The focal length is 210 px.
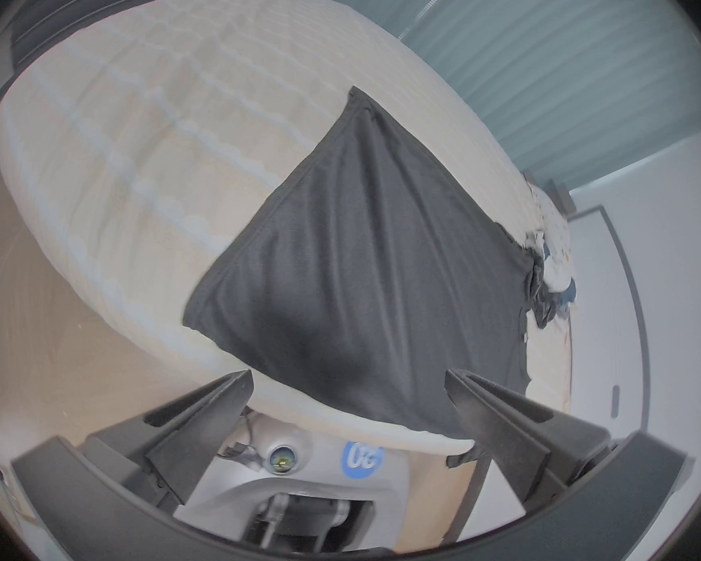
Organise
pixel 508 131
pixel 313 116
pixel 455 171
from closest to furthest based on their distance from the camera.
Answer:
1. pixel 313 116
2. pixel 455 171
3. pixel 508 131

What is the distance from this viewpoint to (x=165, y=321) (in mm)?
114

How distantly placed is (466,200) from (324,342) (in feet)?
1.262

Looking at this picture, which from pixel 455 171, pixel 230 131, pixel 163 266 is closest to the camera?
pixel 163 266

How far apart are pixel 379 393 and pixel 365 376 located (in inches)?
0.94

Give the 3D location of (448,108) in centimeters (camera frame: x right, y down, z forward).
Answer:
(35.1, -60.7, 56.7)

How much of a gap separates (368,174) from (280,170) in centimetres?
10.7

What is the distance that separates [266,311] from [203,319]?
45 millimetres

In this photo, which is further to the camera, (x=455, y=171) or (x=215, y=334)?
(x=455, y=171)

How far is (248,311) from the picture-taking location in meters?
0.137

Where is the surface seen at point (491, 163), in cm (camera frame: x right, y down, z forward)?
(52.4, -42.6, 62.4)

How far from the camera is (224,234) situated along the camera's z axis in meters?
0.146

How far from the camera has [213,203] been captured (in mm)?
146

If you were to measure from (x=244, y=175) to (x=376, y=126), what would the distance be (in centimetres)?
22.7

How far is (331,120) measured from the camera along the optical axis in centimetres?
23.6

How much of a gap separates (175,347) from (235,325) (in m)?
0.049

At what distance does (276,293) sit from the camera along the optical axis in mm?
150

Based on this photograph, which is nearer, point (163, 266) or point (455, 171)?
point (163, 266)

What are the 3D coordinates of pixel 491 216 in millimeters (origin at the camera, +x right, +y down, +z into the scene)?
(350, -155, 450)

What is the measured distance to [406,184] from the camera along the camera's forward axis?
27.4cm

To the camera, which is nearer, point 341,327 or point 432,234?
point 341,327

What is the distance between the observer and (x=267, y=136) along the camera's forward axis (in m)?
0.183

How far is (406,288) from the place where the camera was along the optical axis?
0.224 m
